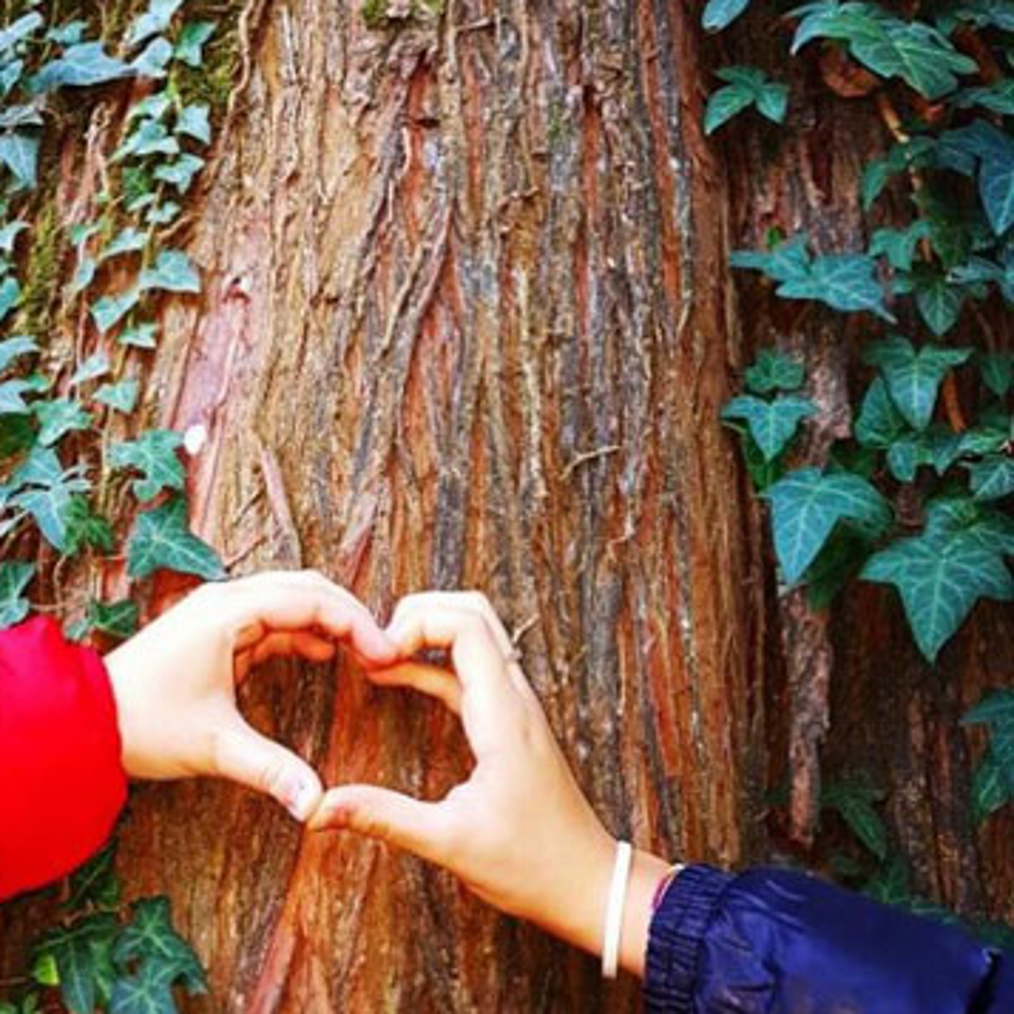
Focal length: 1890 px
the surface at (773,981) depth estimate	68.8cm.
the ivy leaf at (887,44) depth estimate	88.6cm.
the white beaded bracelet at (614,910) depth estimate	72.1cm.
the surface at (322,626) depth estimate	74.1cm.
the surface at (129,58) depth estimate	91.2cm.
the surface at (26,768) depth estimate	69.3cm.
